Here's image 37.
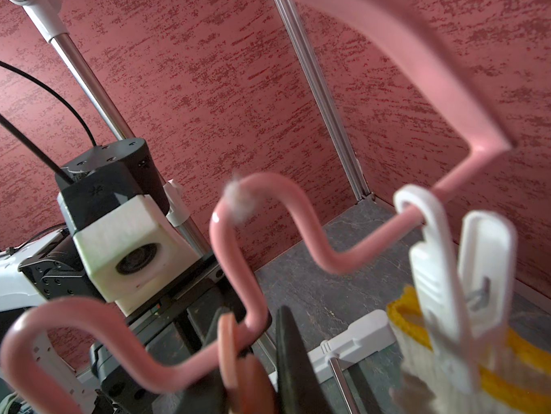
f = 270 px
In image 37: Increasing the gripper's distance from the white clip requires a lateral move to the left.
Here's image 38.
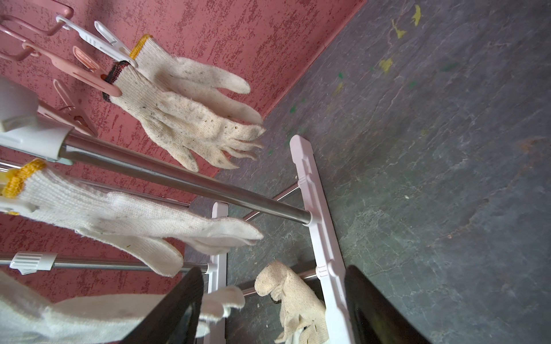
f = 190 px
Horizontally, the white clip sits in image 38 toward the left.
